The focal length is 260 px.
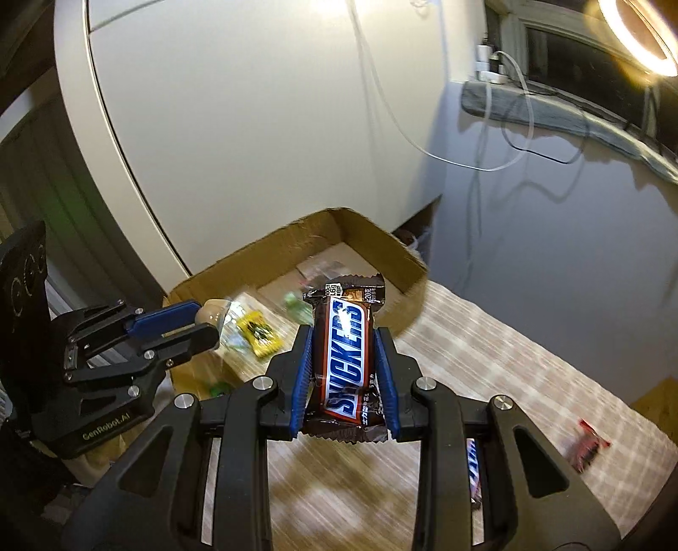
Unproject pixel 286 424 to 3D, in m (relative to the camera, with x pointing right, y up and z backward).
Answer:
(-0.016, -0.045, -0.064)

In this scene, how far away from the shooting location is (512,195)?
1.654 ft

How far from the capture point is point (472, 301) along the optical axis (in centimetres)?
78.8

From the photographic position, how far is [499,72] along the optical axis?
1.490ft

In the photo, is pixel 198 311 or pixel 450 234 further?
pixel 450 234

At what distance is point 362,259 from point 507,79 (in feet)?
2.232

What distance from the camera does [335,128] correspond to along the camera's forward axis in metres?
0.350

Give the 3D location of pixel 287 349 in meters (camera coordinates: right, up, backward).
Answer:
(-0.048, -0.073, -0.224)

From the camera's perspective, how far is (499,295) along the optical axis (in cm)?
68.3

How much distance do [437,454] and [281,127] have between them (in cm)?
34.8

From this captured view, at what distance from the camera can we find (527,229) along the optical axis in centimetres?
51.4

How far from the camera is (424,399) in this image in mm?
70

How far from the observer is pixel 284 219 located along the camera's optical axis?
37.2 cm

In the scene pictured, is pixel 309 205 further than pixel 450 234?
No

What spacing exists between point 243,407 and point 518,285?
0.759 meters

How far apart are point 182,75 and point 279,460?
387mm

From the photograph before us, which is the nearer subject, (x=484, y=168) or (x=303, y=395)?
(x=303, y=395)
